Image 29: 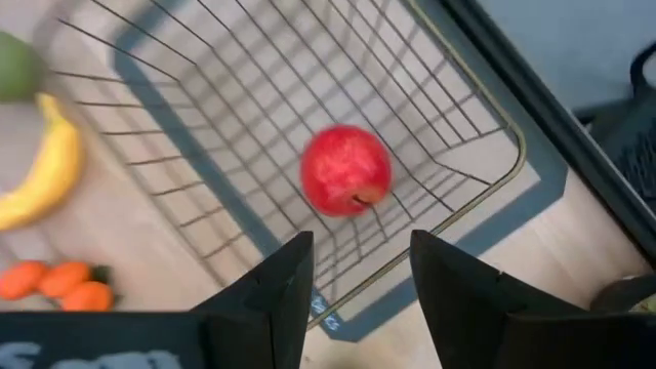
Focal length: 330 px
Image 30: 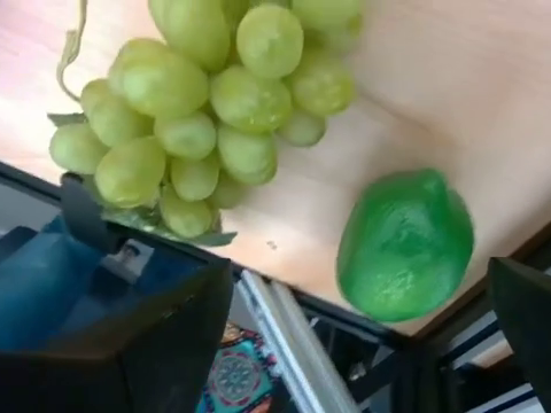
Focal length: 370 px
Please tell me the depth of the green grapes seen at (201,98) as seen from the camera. 4.1 inches
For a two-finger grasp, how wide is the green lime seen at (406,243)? 1.9 inches
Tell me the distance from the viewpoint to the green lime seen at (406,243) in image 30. 5.1 inches
